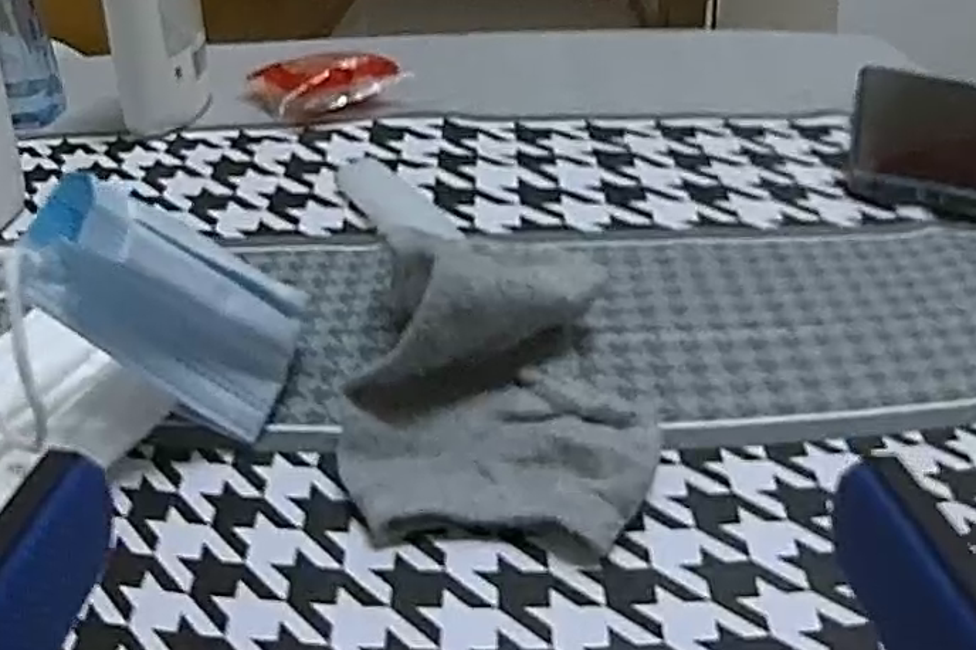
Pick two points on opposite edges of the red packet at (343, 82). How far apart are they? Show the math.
Physical span: about 8.4 cm
Endpoints: (254, 99), (400, 72)
Span in pixels = sqrt((400 - 254)^2 + (99 - 72)^2) = 148 px
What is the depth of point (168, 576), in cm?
19.1
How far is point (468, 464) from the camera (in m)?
0.218
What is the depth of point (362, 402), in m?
0.228
